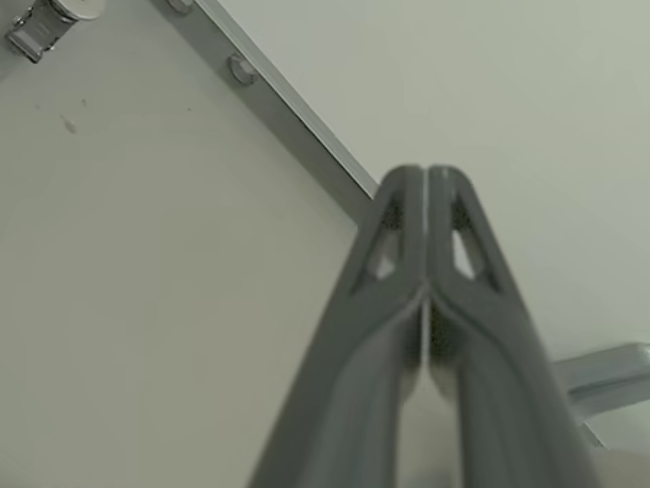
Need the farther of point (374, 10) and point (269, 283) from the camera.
point (269, 283)
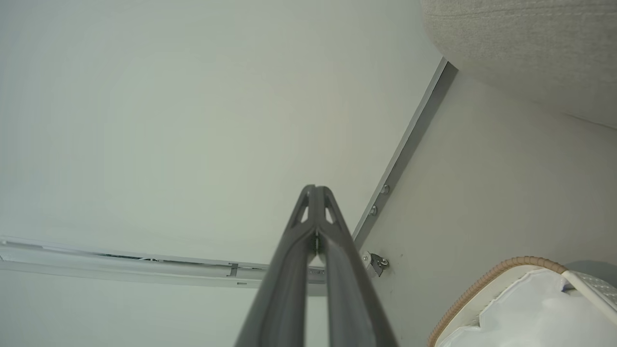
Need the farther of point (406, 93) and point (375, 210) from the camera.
point (375, 210)
